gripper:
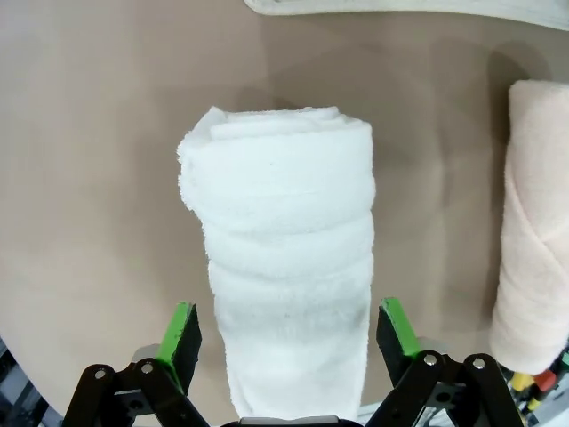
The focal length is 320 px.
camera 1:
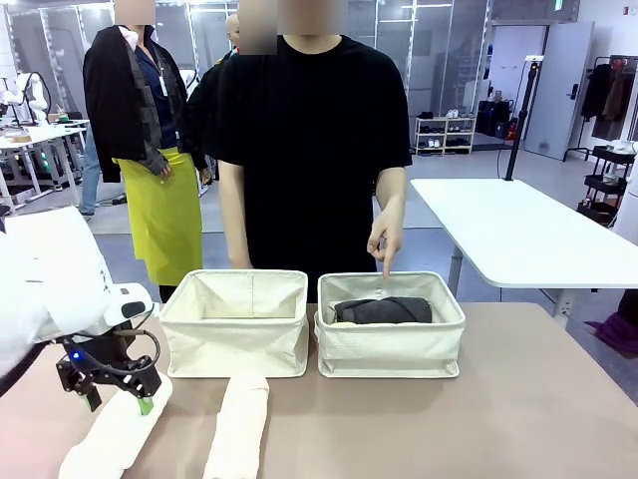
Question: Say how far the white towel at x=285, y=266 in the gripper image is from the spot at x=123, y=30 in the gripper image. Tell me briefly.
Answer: Approximately 16.2 centimetres.

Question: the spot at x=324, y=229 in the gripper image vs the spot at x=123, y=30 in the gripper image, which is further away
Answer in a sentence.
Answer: The spot at x=123, y=30 in the gripper image is the more distant one.

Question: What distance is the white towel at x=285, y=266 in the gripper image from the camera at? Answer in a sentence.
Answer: Its depth is about 12.3 centimetres.

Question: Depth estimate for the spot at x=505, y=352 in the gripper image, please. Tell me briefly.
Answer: 19.9 centimetres from the camera.

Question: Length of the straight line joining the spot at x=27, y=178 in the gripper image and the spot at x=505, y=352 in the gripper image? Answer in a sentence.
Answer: That's roughly 38.4 centimetres.

